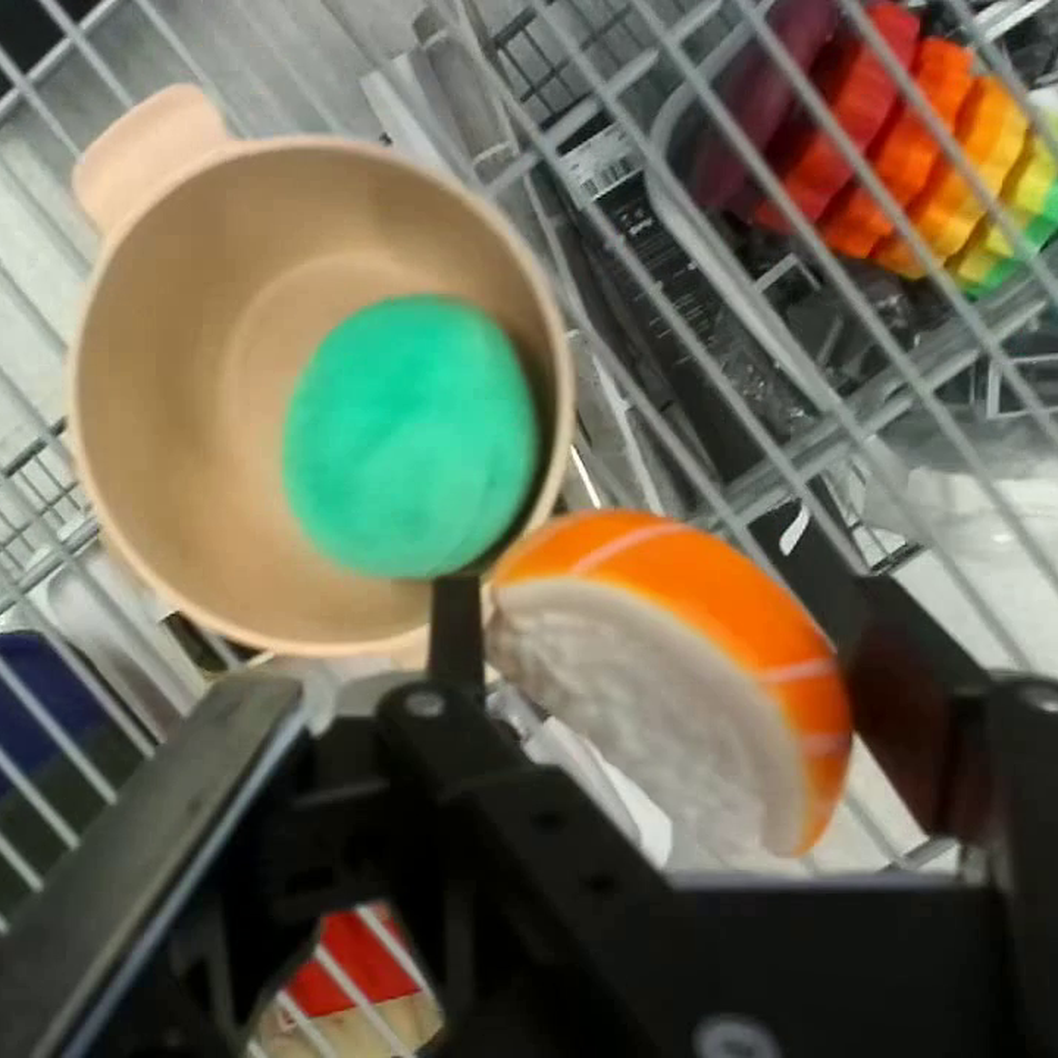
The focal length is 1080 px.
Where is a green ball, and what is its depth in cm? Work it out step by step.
Pixel: (409, 431)
Opposite edges: (409, 297), (409, 576)
Size in the image = 576 - 297 = 279 px
True size ≈ 6.9 cm
Depth = focal length × true size / size in the image = 1080 × 6.9 / 279 = 26.7 cm
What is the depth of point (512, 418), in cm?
26.1
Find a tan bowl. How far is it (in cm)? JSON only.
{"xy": [266, 232], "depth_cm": 26.5}
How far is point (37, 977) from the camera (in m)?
0.08
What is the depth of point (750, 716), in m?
0.15
